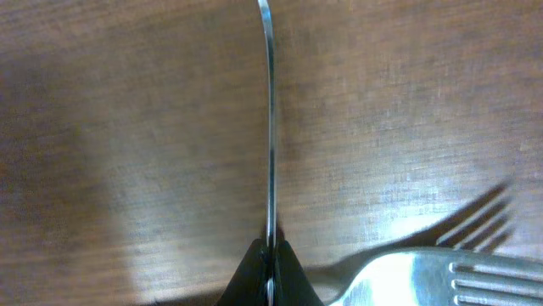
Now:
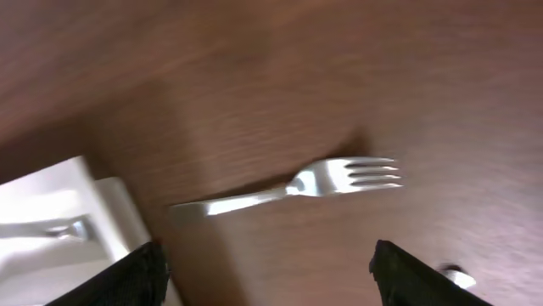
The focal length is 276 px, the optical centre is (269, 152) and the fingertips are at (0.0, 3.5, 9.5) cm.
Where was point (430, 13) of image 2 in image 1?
out of view
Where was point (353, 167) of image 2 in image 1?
[466, 273]
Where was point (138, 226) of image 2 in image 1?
out of view
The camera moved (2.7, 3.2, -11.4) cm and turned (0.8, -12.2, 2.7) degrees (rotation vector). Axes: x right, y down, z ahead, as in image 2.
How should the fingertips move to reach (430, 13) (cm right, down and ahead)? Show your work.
Same point in image 1: out of view, so can't triangulate
Estimated depth ≈ 15.4 cm
Right of the camera = (x − centre x) × depth / focal length = (430 − 269) × 15.4 / 276 = 9.0 cm
Down from the camera = (y − centre y) × depth / focal length = (13 − 152) × 15.4 / 276 = -7.8 cm
From the fingertips = (right, down, depth) − fingertips = (9.0, -7.8, 15.4) − (0.0, 3.5, 9.5) = (9.0, -11.3, 5.9) cm
Between the fingers? no
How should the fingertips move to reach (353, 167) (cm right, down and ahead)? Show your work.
Same point in image 1: (466, 273)
Lens distortion: small
With the camera's turn undone = (466, 273) rotated by (-0.8, 12.2, -2.7) degrees = (582, 291)
Shift in x = 582 − 353 = 229 px
Pixels from centre = 582 − 269 = 313 px
Depth = (focal length × move right − pixels from centre × move ahead) / shift = (276 × 2.7 − 313 × (-11.4)) / 229 = (745.2 − (-3568.2)) / 229 = 4313.4 / 229 = 18.8 cm
Right of the camera = (x − centre x) × depth / focal length = (353 − 269) × 18.8 / 276 = 5.7 cm
Down from the camera = (y − centre y) × depth / focal length = (167 − 152) × 18.8 / 276 = 1.0 cm
From the fingertips = (right, down, depth) − fingertips = (5.7, 1.0, 18.8) − (0.0, 3.5, 9.5) = (5.7, -2.5, 9.3) cm
Between the fingers? no
